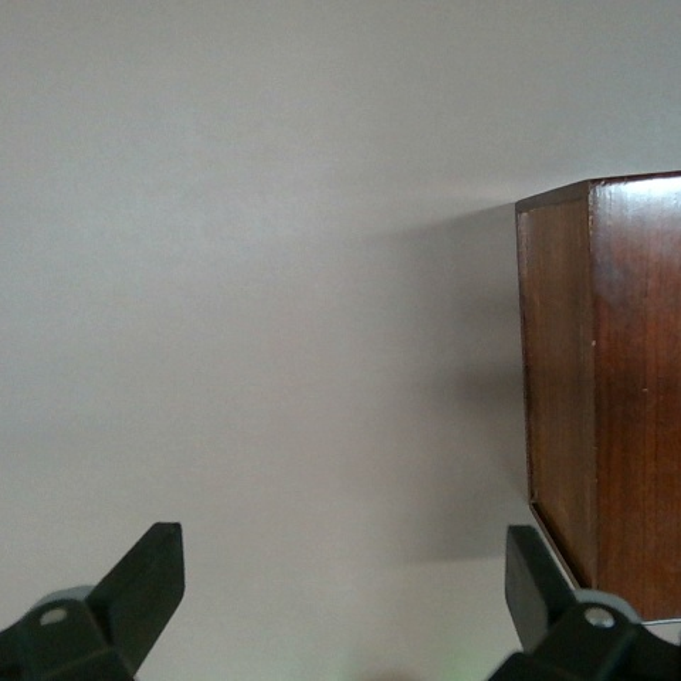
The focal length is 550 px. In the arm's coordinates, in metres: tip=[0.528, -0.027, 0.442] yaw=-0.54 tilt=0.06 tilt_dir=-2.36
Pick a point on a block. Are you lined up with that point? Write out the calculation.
Block: at (676, 287)
Where the gripper would land: (375, 345)
Offset right in the image ≈ 0.216 m
Offset up in the image ≈ 0.067 m
Image right, in the arm's axes = (cos(yaw), sin(yaw)) = (cos(-0.54), sin(-0.54)) = (0.858, -0.514)
Image up, in the arm's axes = (-sin(yaw), cos(yaw)) = (0.514, 0.858)
Move = offset right × image right + offset up × image up = 0.216 × (0.858, -0.514) + 0.067 × (0.514, 0.858) = (0.220, -0.054) m
Target = tip + move = (0.528, -0.027) + (0.220, -0.054) = (0.748, -0.081) m
Distance to move = √(0.220² + (-0.054)²) = 0.227 m
Lined up (within 0.02 m)? 0.227 ≥ 0.02, so no
